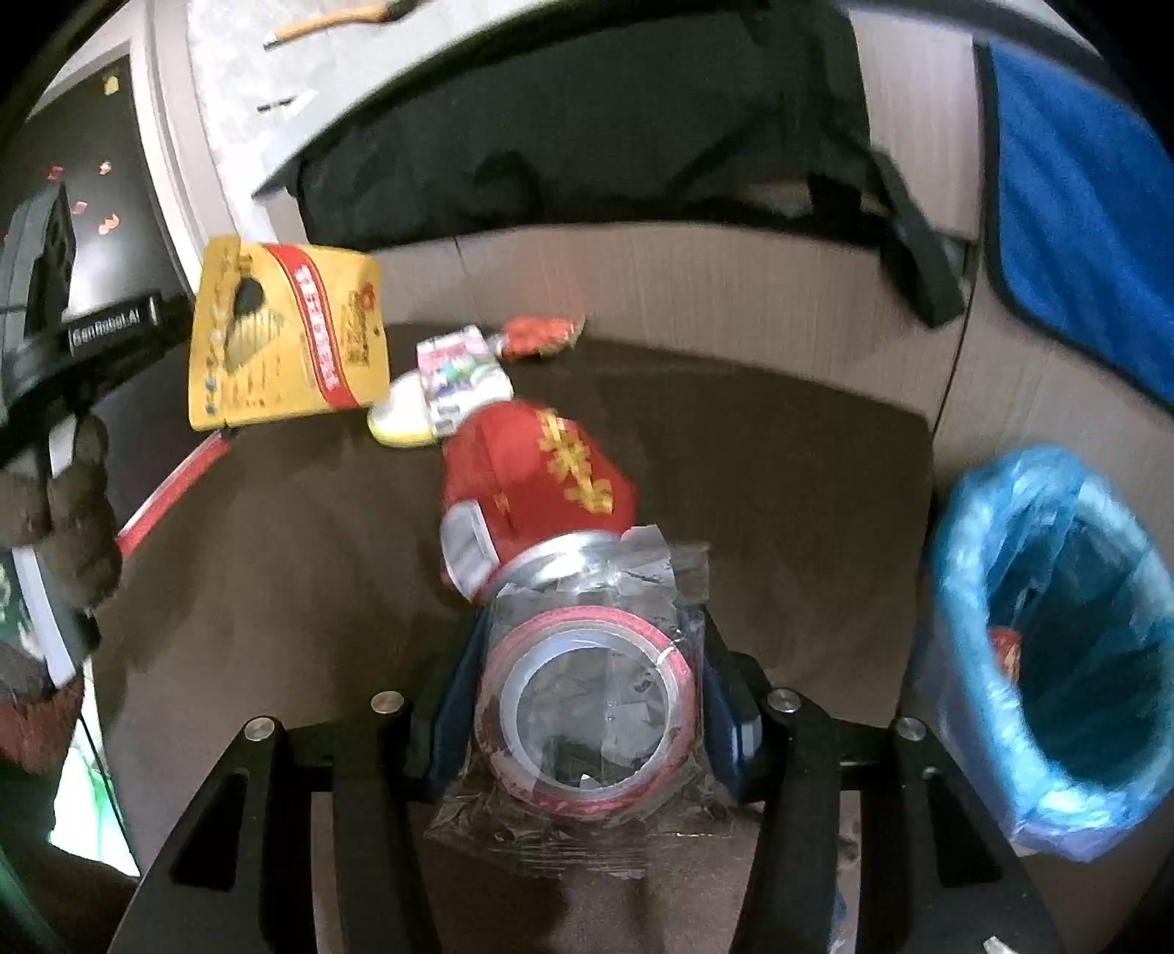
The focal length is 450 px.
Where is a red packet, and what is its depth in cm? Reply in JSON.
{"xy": [542, 476], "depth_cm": 18.9}
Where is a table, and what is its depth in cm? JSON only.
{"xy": [293, 558], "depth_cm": 24.6}
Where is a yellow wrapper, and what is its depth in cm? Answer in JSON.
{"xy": [287, 337], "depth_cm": 19.4}
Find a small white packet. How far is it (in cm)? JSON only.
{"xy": [463, 366], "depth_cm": 28.7}
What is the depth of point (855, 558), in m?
0.184
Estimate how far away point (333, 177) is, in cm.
37.6
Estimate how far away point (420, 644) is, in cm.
19.3
